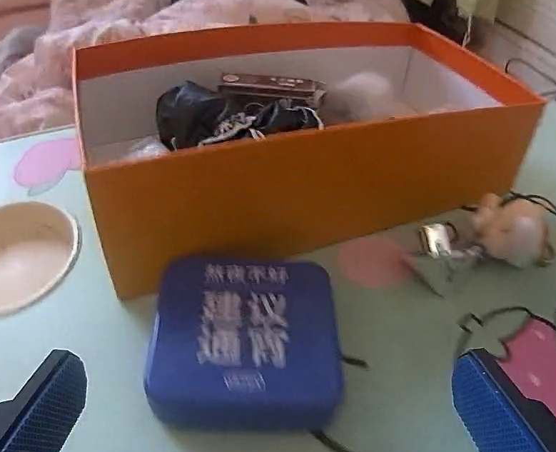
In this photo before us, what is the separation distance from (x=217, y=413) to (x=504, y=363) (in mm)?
119

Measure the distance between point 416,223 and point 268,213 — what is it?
0.301 ft

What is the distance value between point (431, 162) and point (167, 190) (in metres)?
0.118

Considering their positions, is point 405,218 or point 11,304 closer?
point 11,304

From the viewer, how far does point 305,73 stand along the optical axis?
272 millimetres

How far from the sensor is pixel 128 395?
0.142 meters

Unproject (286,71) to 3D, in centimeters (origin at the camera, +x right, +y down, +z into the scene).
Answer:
(0.6, -9.7, 26.7)

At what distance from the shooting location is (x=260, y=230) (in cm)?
17.4

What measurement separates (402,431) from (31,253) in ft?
0.599

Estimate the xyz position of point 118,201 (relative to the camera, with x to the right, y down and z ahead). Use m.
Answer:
(-0.052, -0.008, 0.137)

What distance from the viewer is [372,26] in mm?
274

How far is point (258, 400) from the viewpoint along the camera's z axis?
125 millimetres

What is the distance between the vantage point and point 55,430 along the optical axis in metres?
0.084

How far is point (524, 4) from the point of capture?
85.0 cm

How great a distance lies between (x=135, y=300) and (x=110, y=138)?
0.379 feet

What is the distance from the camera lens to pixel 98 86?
0.730 ft

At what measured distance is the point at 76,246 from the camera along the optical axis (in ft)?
0.630

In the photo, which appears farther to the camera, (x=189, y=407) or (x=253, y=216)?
(x=253, y=216)

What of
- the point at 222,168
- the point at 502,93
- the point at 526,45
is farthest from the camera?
the point at 526,45

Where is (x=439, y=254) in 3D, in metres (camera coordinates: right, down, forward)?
(0.069, 0.012, 0.178)

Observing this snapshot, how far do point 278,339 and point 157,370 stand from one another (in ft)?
0.133

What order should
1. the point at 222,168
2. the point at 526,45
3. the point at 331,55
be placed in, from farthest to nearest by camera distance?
the point at 526,45
the point at 331,55
the point at 222,168
